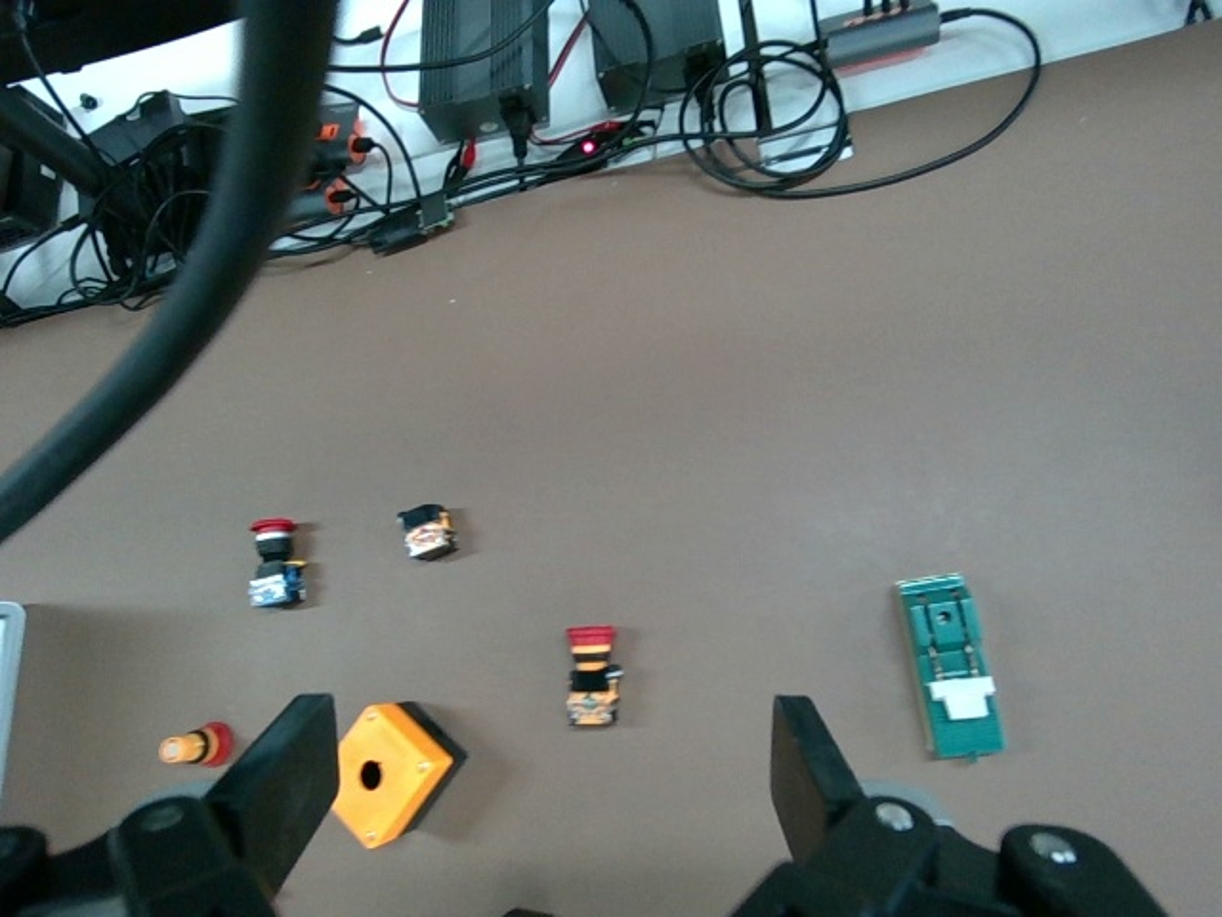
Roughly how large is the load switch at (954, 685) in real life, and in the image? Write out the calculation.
Actual size ≈ 12.1 cm
Edge pixels: (932, 577), (970, 758)
Apparent size = √((970 - 932)² + (758 - 577)²) = 185 px
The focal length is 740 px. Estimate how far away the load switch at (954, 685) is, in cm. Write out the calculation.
Depth = focal length × actual size / apparent size = 740 × 12.1 / 185 = 48.4 cm
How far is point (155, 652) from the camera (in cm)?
71.0
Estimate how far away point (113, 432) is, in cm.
11.9
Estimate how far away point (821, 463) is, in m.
0.591
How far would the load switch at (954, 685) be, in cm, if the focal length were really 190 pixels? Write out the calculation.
Depth = focal length × actual size / apparent size = 190 × 12.1 / 185 = 12.4 cm
